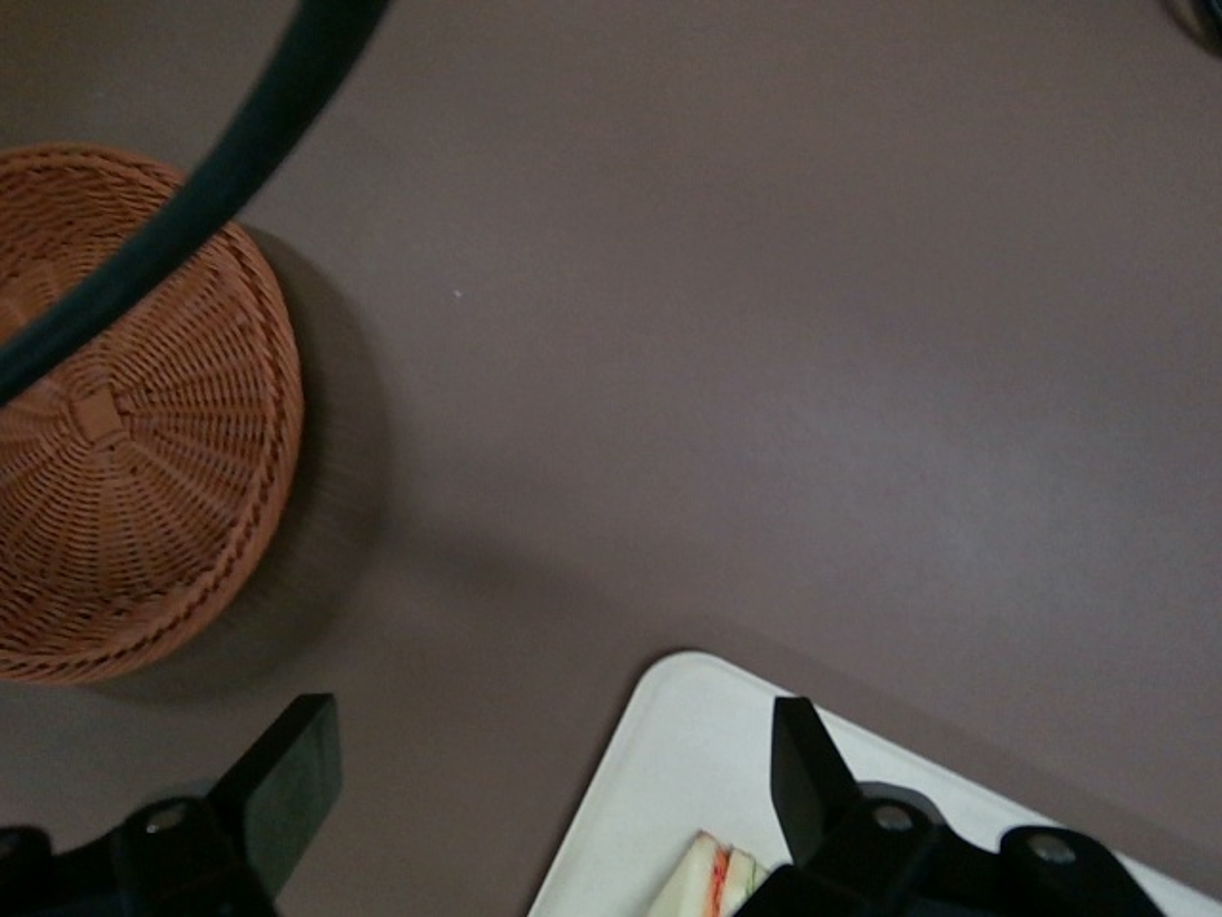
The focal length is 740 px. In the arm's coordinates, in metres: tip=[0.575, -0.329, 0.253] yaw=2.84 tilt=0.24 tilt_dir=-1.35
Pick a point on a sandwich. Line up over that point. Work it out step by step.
Sandwich: at (713, 885)
Where the gripper would land: (648, 582)
Gap right in the image ≈ 0.034 m
Gap up in the image ≈ -0.163 m
Image right, in the arm's axes = (cos(yaw), sin(yaw)) = (cos(2.84), sin(2.84)) = (-0.955, 0.297)
Image up, in the arm's axes = (-sin(yaw), cos(yaw)) = (-0.297, -0.955)
Move = gap right × image right + gap up × image up = 0.034 × (-0.955, 0.297) + (-0.163) × (-0.297, -0.955) = (0.016, 0.166) m
Goal = tip + move = (0.575, -0.329) + (0.016, 0.166) = (0.591, -0.163) m
Length of the move = √(0.016² + 0.166²) = 0.167 m
Lined up already (within 0.02 m)? 0.167 ≥ 0.02, so no
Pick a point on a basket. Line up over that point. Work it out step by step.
Basket: at (134, 411)
Where the gripper would land: (648, 582)
Gap right in the image ≈ -0.300 m
Gap up in the image ≈ 0.099 m
Image right, in the arm's axes = (cos(yaw), sin(yaw)) = (cos(2.84), sin(2.84)) = (-0.955, 0.297)
Image up, in the arm's axes = (-sin(yaw), cos(yaw)) = (-0.297, -0.955)
Move = gap right × image right + gap up × image up = -0.300 × (-0.955, 0.297) + 0.099 × (-0.297, -0.955) = (0.257, -0.184) m
Goal = tip + move = (0.575, -0.329) + (0.257, -0.184) = (0.832, -0.513) m
Length of the move = √(0.257² + (-0.184)²) = 0.316 m
Lined up already (within 0.02 m)? 0.316 ≥ 0.02, so no
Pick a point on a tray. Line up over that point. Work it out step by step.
Tray: at (705, 767)
Where the gripper would land: (648, 582)
Gap right in the image ≈ 0.030 m
Gap up in the image ≈ -0.101 m
Image right, in the arm's axes = (cos(yaw), sin(yaw)) = (cos(2.84), sin(2.84)) = (-0.955, 0.297)
Image up, in the arm's axes = (-sin(yaw), cos(yaw)) = (-0.297, -0.955)
Move = gap right × image right + gap up × image up = 0.030 × (-0.955, 0.297) + (-0.101) × (-0.297, -0.955) = (0.001, 0.105) m
Goal = tip + move = (0.575, -0.329) + (0.001, 0.105) = (0.576, -0.224) m
Length of the move = √(0.001² + 0.105²) = 0.105 m
Lined up already (within 0.02 m)? 0.105 ≥ 0.02, so no
